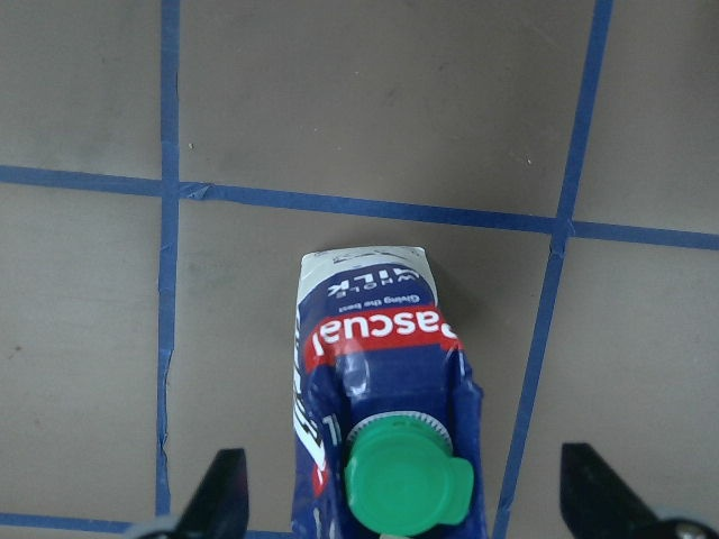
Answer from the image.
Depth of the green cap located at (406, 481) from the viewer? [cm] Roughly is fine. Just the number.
14
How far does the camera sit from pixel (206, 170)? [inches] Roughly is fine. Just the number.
12
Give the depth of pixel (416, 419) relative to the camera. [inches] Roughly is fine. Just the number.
6
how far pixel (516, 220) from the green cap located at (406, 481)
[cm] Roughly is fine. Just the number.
21
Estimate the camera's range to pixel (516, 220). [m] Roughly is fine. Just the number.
0.32
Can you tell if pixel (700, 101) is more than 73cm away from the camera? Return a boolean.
false
